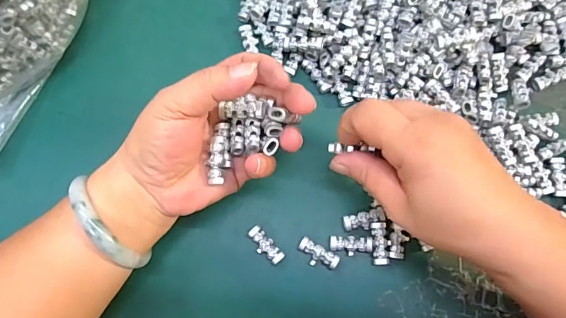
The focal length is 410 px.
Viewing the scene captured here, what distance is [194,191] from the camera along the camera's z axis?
0.815 ft

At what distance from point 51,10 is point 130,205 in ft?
0.529

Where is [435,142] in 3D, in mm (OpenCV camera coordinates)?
(78, -8, 210)

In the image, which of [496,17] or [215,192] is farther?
[496,17]

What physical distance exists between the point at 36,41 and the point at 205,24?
12.4 centimetres

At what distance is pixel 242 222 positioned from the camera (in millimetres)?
298

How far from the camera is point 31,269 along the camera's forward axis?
229mm

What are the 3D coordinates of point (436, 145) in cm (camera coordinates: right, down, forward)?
(7.8, -0.7, 20.9)

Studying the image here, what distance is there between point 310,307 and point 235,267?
2.34 inches

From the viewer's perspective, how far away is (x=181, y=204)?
0.248m

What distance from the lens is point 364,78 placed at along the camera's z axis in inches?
12.54

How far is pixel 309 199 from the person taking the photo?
0.994 ft

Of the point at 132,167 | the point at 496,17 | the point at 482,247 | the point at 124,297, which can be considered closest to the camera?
the point at 482,247

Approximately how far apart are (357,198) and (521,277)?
0.118 metres

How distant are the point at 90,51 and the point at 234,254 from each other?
19.8 centimetres

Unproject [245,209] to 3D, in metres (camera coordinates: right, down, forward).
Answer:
(-0.027, 0.037, 0.300)

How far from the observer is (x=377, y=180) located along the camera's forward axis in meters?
0.243

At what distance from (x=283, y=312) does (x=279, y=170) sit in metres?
0.101

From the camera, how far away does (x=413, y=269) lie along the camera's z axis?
0.299 metres

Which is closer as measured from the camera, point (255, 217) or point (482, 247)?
point (482, 247)

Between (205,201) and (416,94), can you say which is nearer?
(205,201)

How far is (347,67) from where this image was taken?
0.314 m

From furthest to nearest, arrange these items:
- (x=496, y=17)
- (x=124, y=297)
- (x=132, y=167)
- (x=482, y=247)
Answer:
(x=496, y=17), (x=124, y=297), (x=132, y=167), (x=482, y=247)
